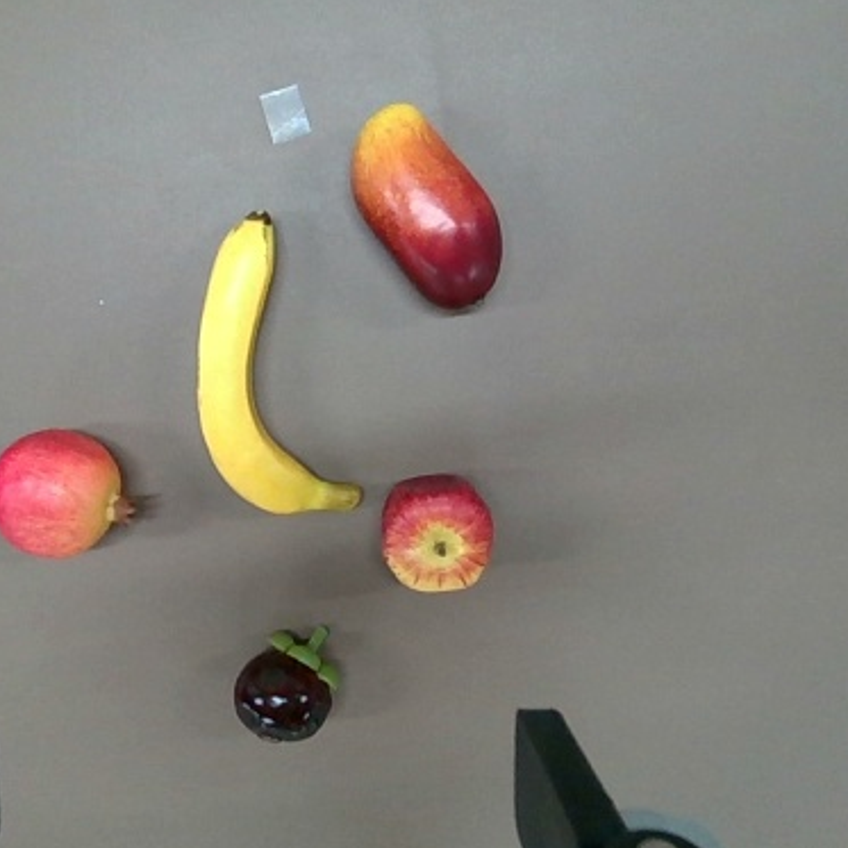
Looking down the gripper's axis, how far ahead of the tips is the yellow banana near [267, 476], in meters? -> 0.37m
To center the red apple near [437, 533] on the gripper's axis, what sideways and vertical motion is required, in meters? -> right by 0.08m, then down by 0.04m
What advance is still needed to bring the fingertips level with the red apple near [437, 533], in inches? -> 13in
